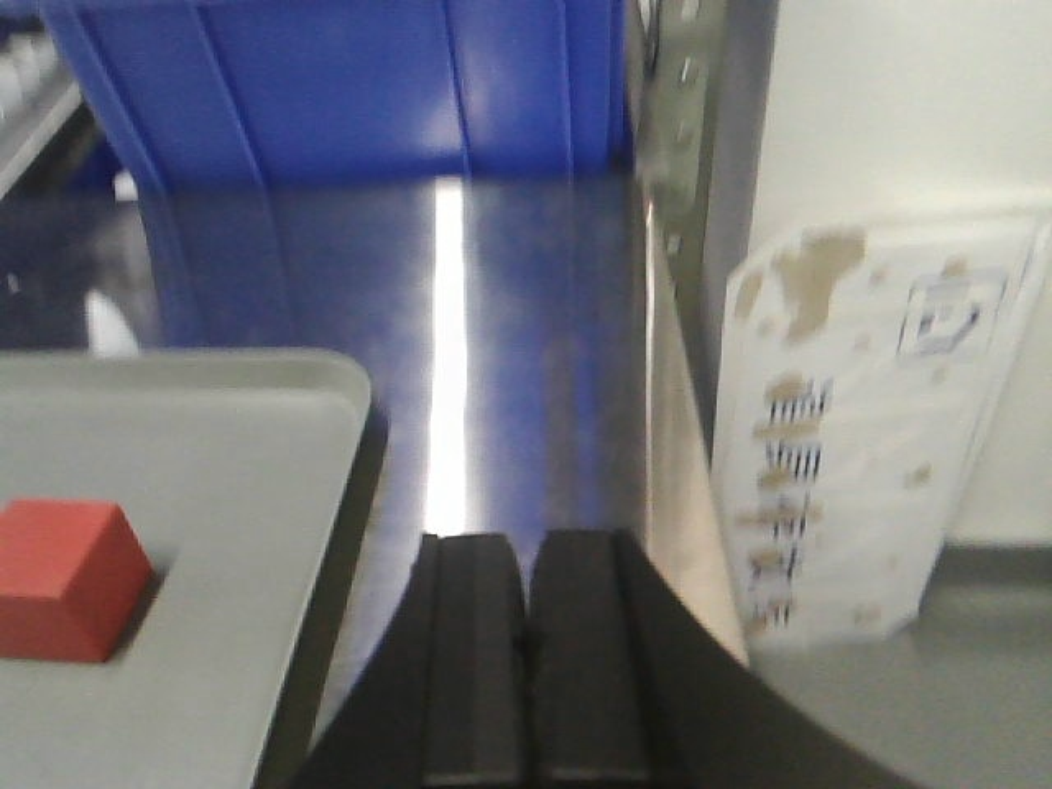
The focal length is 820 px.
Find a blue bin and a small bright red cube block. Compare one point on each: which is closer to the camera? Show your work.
Blue bin: at (209, 91), depth ≈ 47.9 cm
Small bright red cube block: at (74, 566), depth ≈ 23.6 cm
Comparison: 23.6 < 47.9
Answer: small bright red cube block
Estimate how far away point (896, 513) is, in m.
1.017
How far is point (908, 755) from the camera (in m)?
1.087
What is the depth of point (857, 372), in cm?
86.6
